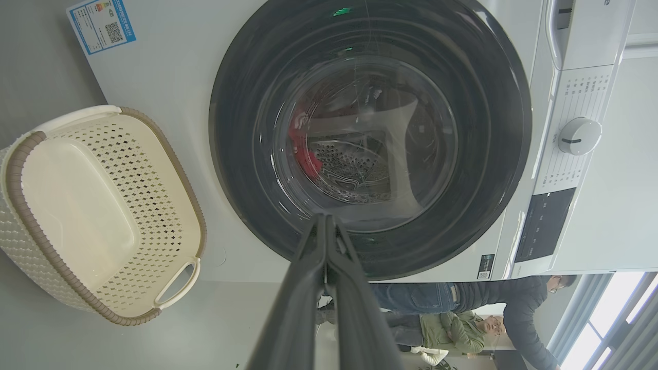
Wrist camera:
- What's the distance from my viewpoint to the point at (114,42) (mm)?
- 355 millimeters from the camera.
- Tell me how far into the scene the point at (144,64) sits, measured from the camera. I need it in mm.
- The point at (144,64) sits about 366 millimeters away.
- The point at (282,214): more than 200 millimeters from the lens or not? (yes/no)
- yes
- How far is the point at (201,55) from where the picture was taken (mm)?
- Maybe 355 millimeters.
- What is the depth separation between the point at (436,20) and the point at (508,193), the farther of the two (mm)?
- By about 57 millimeters.
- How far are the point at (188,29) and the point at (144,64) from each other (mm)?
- ~93 millimeters
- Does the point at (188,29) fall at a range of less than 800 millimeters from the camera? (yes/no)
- yes
